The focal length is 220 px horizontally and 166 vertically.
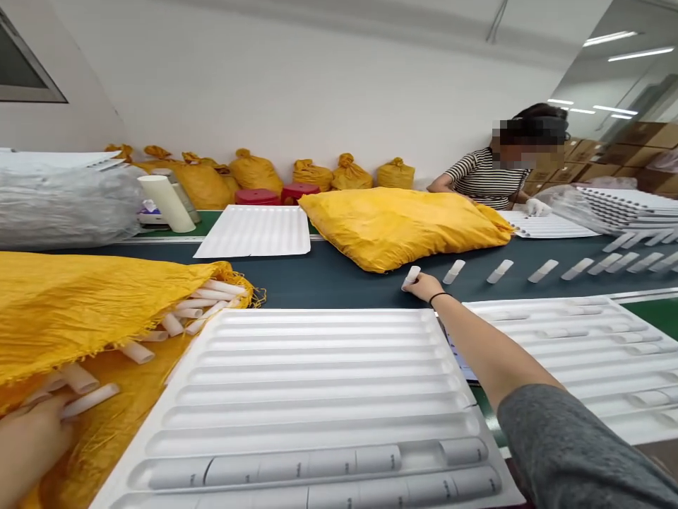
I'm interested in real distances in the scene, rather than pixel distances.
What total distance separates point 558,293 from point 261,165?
2306 millimetres

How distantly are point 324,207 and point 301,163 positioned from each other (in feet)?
5.997

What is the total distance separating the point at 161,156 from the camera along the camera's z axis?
1961 mm

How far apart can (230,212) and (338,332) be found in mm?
750

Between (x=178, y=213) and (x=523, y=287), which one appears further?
(x=178, y=213)

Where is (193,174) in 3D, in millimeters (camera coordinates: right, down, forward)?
(-1020, -752, 1669)

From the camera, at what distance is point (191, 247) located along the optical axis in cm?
75.3

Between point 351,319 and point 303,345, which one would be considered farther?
point 351,319

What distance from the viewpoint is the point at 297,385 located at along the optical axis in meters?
0.340

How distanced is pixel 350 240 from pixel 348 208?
0.128 meters

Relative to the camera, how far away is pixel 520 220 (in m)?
1.002

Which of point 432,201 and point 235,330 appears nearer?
point 235,330

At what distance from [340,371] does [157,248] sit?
0.744 metres

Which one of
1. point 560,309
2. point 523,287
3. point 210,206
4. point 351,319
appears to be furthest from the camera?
point 210,206

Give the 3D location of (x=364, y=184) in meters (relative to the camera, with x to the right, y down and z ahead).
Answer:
(0.257, -0.918, 2.180)

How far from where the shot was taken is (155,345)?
41.9cm

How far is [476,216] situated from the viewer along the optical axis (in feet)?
2.247

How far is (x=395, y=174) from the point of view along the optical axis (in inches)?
81.11

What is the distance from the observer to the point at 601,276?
27.12 inches

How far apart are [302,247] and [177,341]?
1.332 feet

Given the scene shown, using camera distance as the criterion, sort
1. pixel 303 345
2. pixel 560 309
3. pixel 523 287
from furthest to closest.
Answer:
pixel 523 287 > pixel 560 309 > pixel 303 345

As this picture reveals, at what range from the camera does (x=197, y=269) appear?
18.72 inches

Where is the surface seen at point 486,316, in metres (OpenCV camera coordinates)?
(0.324, 0.180, 0.457)
